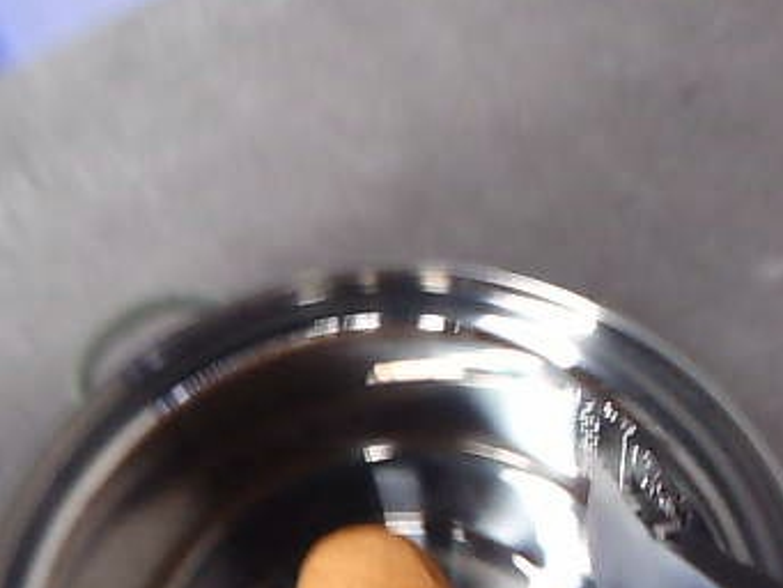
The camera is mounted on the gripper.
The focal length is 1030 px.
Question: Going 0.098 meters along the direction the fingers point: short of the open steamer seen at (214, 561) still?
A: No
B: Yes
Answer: B

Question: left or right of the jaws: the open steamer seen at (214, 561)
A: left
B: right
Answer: A

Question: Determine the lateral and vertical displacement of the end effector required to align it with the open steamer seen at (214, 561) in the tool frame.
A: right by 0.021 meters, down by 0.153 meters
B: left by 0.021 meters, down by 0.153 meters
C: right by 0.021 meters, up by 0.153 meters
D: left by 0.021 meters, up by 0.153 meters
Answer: B

